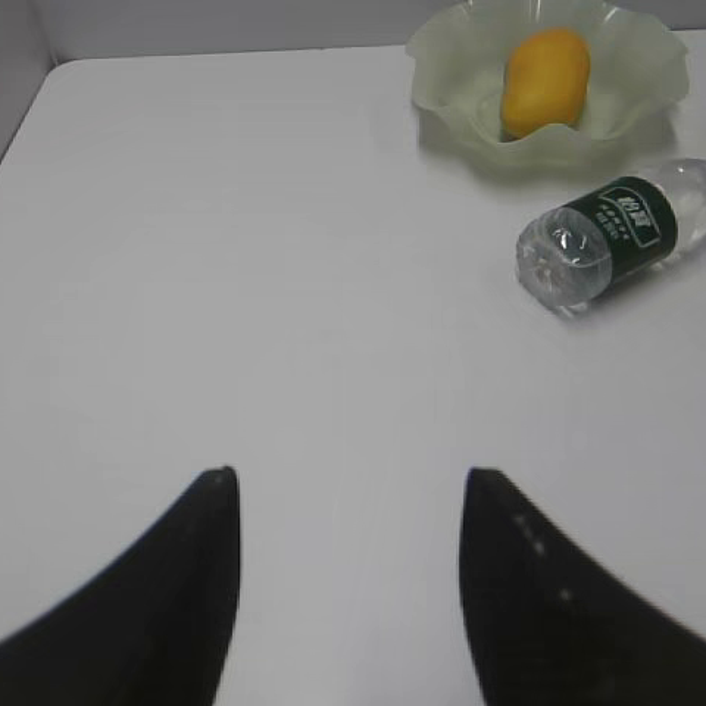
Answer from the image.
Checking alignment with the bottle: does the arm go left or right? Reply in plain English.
Going by the photo, right.

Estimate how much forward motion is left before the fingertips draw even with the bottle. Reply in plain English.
I'd say 32.0 centimetres.

